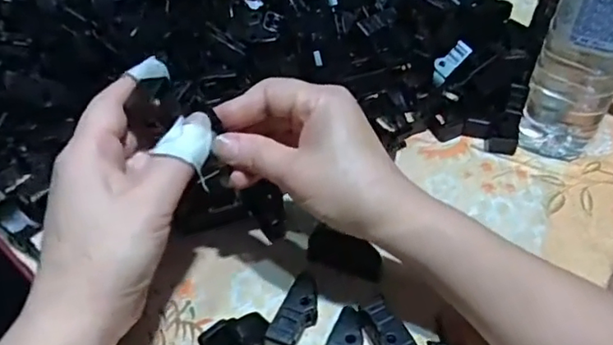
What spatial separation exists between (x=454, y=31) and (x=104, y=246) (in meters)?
0.369

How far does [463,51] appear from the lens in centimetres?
48.7

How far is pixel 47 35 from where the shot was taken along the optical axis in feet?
1.459

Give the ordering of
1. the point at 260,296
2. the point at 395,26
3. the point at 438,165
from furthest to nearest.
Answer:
1. the point at 395,26
2. the point at 438,165
3. the point at 260,296

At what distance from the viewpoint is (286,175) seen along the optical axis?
301 mm

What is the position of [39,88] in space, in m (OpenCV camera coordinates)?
(-0.179, -0.058, 0.427)

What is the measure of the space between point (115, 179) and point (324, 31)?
26.2cm

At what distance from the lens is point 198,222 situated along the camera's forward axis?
40.8 centimetres

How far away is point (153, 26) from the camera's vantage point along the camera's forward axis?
45.4 centimetres

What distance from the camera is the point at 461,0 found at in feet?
1.765

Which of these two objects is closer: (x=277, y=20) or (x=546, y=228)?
(x=546, y=228)

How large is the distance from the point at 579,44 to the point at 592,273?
0.520ft

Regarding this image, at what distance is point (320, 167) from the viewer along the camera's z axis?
293 millimetres

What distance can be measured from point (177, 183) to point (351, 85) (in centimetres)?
23.9

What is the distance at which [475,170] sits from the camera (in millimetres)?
440

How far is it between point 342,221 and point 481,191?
174mm

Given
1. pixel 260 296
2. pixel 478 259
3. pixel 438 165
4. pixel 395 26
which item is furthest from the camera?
pixel 395 26

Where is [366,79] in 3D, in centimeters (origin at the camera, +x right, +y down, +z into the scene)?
(5.2, -7.9, 48.4)

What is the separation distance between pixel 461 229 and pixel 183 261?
186mm

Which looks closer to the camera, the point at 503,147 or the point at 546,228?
the point at 546,228

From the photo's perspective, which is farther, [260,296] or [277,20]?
[277,20]

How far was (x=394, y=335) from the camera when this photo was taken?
0.322 metres

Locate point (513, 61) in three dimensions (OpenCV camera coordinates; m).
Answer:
(0.168, -0.090, 0.445)
